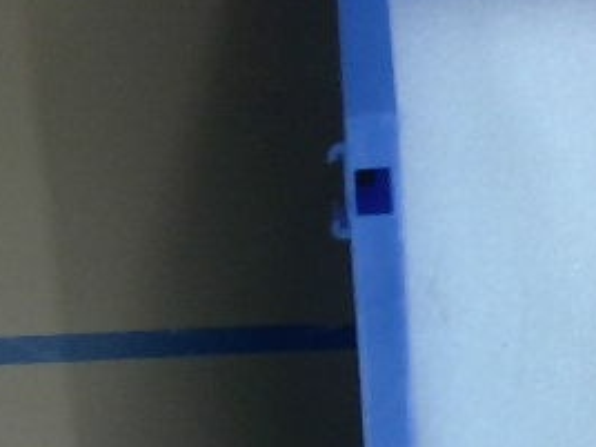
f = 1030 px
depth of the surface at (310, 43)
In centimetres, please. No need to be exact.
Approx. 36 centimetres.
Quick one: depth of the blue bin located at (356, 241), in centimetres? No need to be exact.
Approx. 24 centimetres.
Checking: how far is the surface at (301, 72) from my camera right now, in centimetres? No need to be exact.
Approx. 36 centimetres.
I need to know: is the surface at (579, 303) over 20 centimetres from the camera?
Yep.
